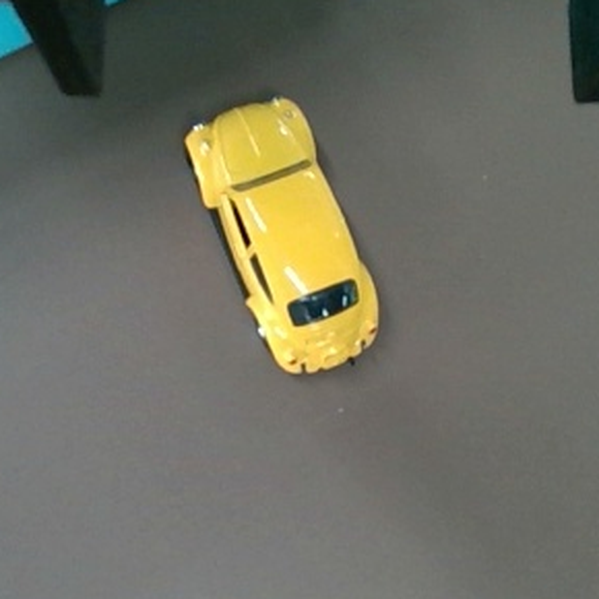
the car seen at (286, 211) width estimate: 45 millimeters
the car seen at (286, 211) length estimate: 104 millimeters
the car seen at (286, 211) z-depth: 287 millimeters
